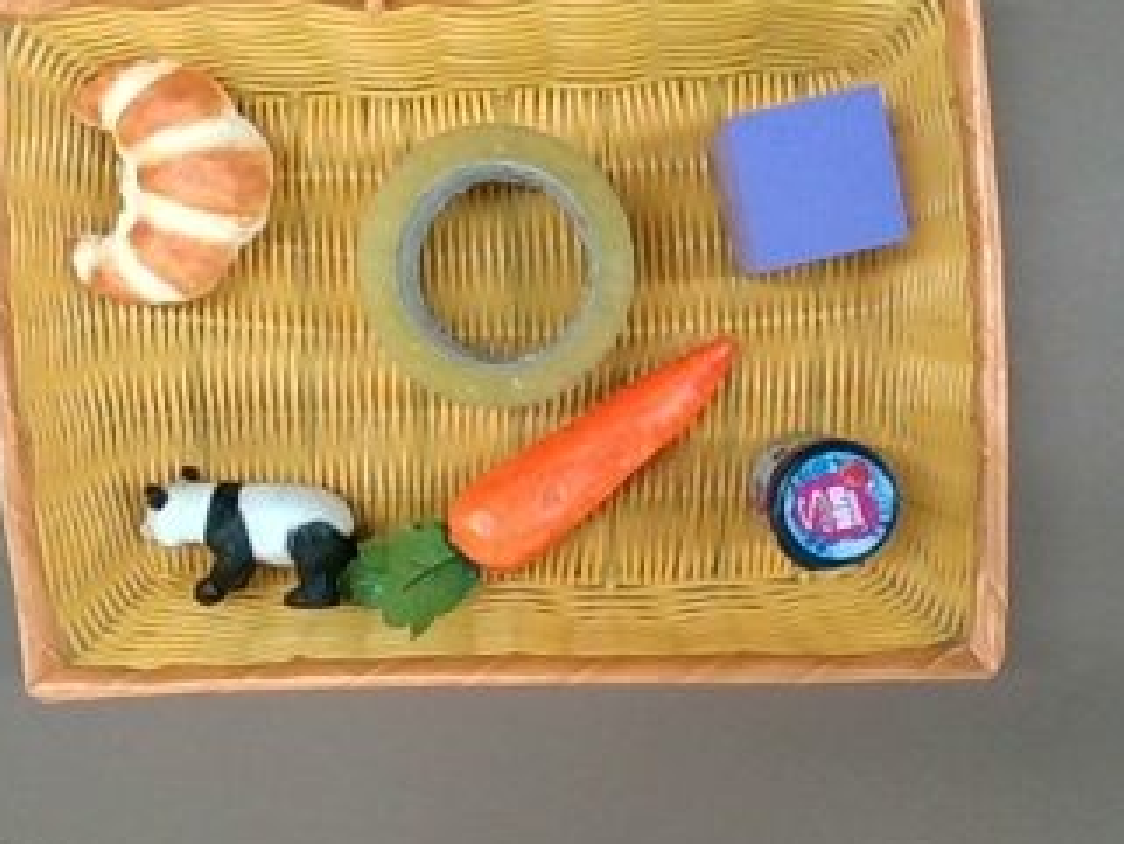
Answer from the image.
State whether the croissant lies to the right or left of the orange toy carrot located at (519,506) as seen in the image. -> left
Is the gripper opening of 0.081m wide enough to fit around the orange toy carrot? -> Yes.
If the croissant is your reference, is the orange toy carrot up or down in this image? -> down
